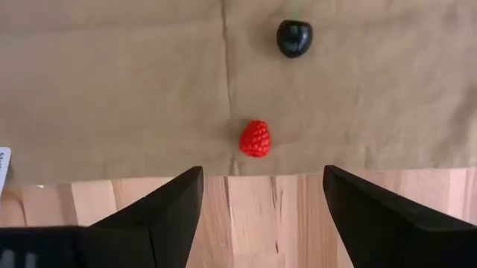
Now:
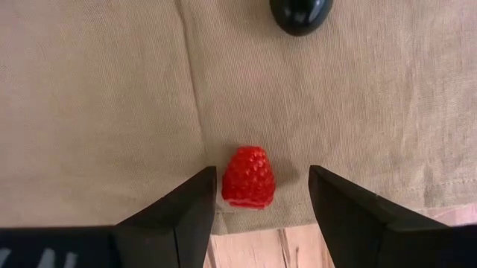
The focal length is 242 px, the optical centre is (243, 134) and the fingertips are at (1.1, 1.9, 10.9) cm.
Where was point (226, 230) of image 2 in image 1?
[238, 173]
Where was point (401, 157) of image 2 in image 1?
[351, 137]
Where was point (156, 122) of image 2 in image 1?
[202, 101]
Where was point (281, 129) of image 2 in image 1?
[278, 112]
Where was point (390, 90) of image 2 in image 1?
[345, 95]
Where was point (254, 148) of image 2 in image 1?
[261, 121]
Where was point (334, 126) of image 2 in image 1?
[310, 113]
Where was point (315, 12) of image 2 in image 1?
[301, 45]
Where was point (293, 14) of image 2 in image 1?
[289, 45]
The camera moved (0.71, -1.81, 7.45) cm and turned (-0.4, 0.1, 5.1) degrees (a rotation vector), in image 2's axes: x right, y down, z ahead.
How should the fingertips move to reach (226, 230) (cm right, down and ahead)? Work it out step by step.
In image 1: (238, 173)
Lens distortion: small
Corrected for the turn = (238, 173) rotated by (0.4, -0.1, -5.1) degrees = (241, 172)
Parallax in y = 172 − 230 = -58 px
Pixels from centre = 172 − 134 = 38 px
Depth = (focal length × move down − pixels from centre × move ahead) / parallax = (242 × (-1.81) − 38 × 7.45) / (-58) = (-438.02 − 283.1) / (-58) = -721.12 / (-58) = 12.4 cm
Right of the camera = (x − centre x) × depth / focal length = (226 − 243) × 12.4 / 242 = -0.9 cm
Down from the camera = (y − centre y) × depth / focal length = (230 − 134) × 12.4 / 242 = 4.9 cm
From the fingertips = (right, down, depth) − fingertips = (-0.9, 4.9, 12.4) − (1.1, 1.9, 10.9) = (-2.0, 3.0, 1.5) cm
Between the fingers? no
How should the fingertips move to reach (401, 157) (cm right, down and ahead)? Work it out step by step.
In image 1: (351, 137)
Lens distortion: small
Corrected for the turn = (351, 137) rotated by (0.4, -0.1, -5.1) degrees = (350, 126)
Parallax in x = 350 − 401 = -51 px
Pixels from centre = 350 − 243 = 107 px
Depth = (focal length × move right − pixels from centre × move ahead) / parallax = (242 × 0.71 − 107 × 7.45) / (-51) = (171.82 − 797.15) / (-51) = -625.33 / (-51) = 12.3 cm
Right of the camera = (x − centre x) × depth / focal length = (401 − 243) × 12.3 / 242 = 8.0 cm
Down from the camera = (y − centre y) × depth / focal length = (157 − 134) × 12.3 / 242 = 1.2 cm
From the fingertips = (right, down, depth) − fingertips = (8.0, 1.2, 12.3) − (1.1, 1.9, 10.9) = (6.9, -0.7, 1.4) cm
Between the fingers? no
